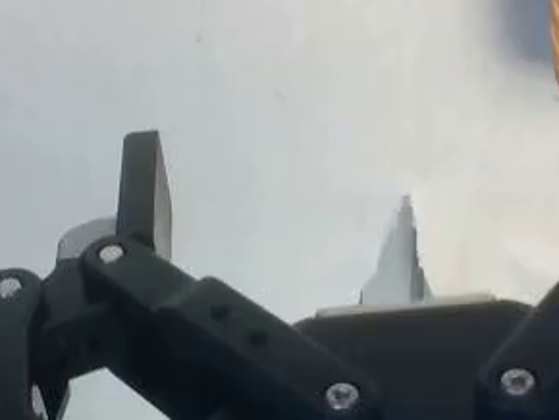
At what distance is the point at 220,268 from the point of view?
73.9cm

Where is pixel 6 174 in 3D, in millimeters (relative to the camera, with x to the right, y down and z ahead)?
(-160, -21, 686)

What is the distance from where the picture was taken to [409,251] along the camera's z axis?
2.396 feet

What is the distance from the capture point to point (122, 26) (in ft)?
2.033

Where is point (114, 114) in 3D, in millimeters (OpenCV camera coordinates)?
(-92, -53, 657)

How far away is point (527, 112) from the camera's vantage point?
26.07 inches

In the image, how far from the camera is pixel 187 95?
651mm

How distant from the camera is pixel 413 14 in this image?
0.619 metres

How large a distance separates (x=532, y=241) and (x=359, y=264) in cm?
10.6

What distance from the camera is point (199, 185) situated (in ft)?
2.277

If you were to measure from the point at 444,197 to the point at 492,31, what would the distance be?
0.115 m

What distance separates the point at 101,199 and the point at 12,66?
4.04 inches

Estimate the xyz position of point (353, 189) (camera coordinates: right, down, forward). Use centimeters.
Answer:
(4.4, -1.2, 69.8)

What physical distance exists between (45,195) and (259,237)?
0.133 meters

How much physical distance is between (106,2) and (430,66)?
175 millimetres

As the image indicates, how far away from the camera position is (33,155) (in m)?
0.677

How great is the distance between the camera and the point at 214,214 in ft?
2.327

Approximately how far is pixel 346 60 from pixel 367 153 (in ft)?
0.214
